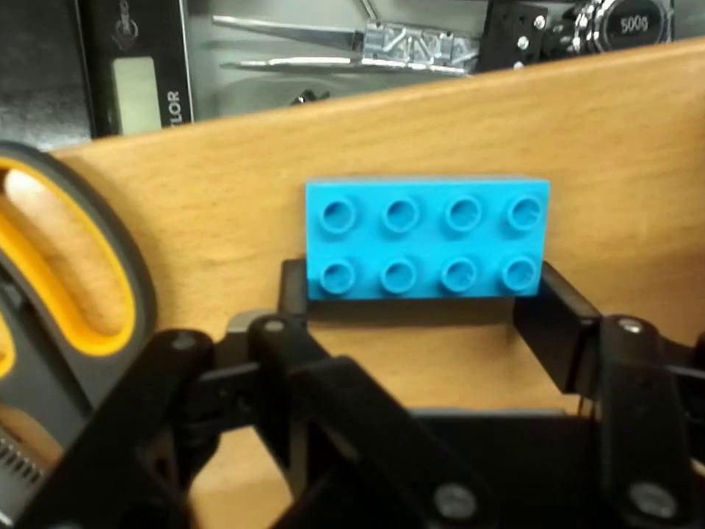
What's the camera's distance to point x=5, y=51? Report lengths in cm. About 28.5 cm
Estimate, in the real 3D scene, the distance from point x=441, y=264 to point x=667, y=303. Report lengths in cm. About 8.1 cm
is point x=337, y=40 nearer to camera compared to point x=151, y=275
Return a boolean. False
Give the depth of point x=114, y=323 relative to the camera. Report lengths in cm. About 16.4 cm
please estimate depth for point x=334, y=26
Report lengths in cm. About 30.4 cm
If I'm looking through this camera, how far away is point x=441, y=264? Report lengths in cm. About 15.0 cm
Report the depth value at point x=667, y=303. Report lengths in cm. About 17.8 cm
